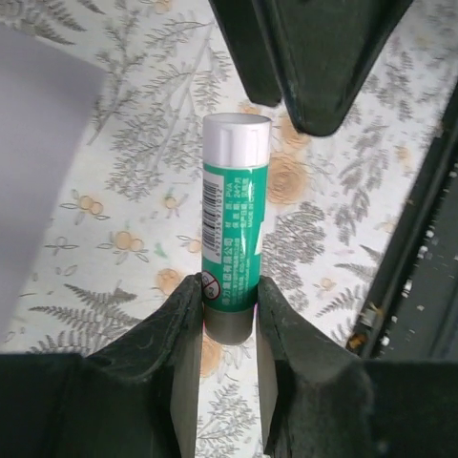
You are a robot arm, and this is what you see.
| the green glue stick width estimate | 1.8 centimeters |
| the green glue stick camera depth | 10.8 centimeters |
